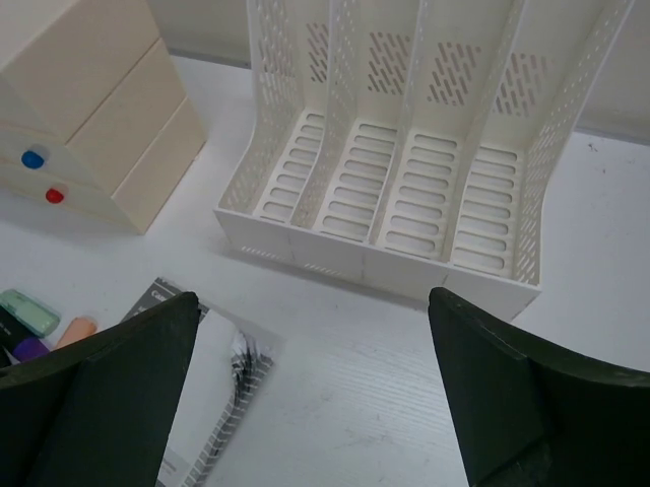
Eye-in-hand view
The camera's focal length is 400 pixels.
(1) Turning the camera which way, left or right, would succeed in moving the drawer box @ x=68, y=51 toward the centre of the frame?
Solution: left
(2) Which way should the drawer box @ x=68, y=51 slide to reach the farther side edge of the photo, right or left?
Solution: right
